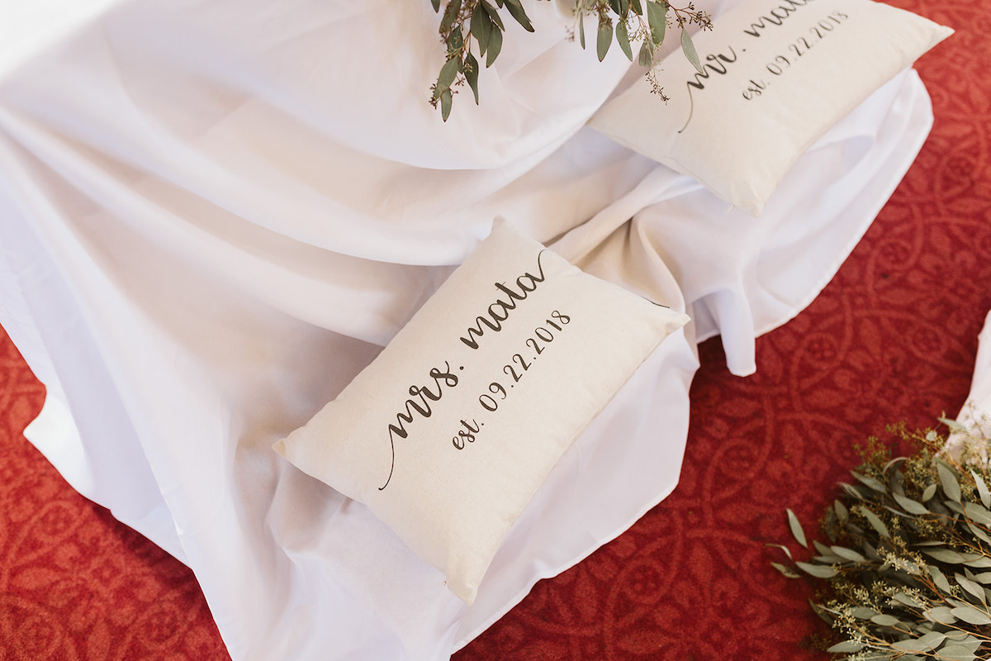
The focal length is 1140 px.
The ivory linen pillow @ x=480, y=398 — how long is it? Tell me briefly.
close to 0.45 m
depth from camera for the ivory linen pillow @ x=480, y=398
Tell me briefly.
Around 1.57 m.
